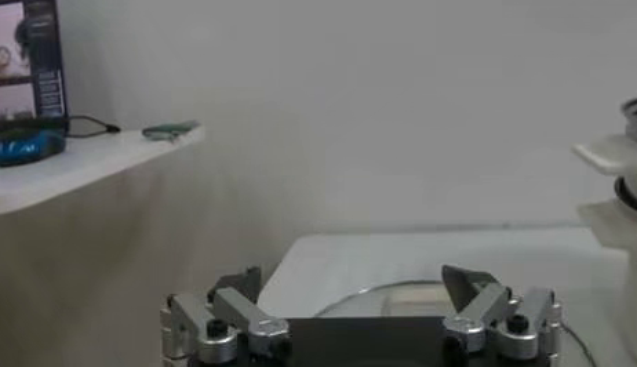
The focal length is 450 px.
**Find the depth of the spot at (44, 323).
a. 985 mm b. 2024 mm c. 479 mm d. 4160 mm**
a

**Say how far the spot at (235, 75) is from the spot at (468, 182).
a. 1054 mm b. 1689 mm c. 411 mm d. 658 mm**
c

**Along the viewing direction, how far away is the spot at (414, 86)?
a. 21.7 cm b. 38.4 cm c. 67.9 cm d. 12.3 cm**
c

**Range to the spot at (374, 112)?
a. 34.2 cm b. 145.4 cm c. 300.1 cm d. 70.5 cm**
d

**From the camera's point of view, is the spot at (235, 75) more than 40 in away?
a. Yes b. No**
b

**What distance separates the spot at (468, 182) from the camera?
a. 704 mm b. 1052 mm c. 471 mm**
a

